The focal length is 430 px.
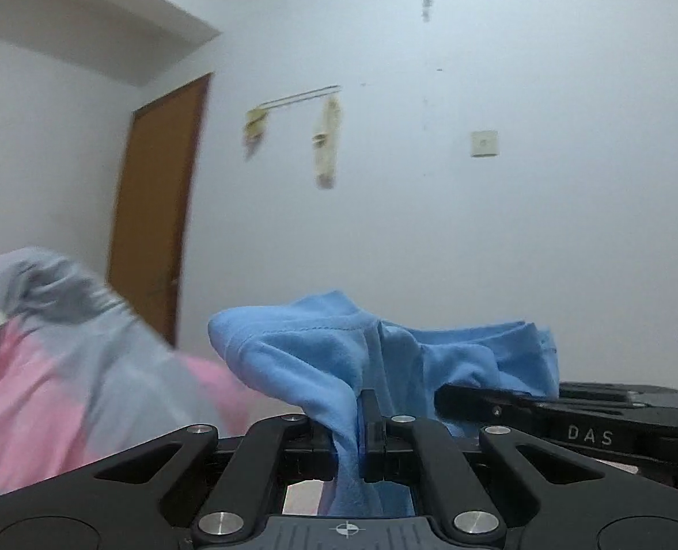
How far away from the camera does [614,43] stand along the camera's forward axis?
1045 millimetres

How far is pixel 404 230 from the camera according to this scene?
138.2 centimetres

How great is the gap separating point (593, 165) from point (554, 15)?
0.575m

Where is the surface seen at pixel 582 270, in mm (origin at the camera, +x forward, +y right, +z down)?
(1082, 679, -22)

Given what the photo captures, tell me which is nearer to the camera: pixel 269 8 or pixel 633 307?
pixel 633 307

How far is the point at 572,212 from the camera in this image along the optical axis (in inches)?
43.57

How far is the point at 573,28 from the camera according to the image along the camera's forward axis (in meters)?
1.120

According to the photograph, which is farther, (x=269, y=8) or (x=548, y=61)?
(x=269, y=8)

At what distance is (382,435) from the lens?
99 millimetres

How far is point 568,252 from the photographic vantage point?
110.6 cm

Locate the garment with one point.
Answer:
(307,362)

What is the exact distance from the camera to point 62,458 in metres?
0.418

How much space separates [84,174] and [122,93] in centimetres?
60.7

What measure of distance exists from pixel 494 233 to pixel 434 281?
0.235 meters

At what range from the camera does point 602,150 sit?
1068 mm

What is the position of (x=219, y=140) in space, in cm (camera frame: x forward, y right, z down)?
(194.0, -56.5, -64.4)

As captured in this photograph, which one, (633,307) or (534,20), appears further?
(534,20)

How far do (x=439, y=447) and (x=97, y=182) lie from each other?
2.761 metres
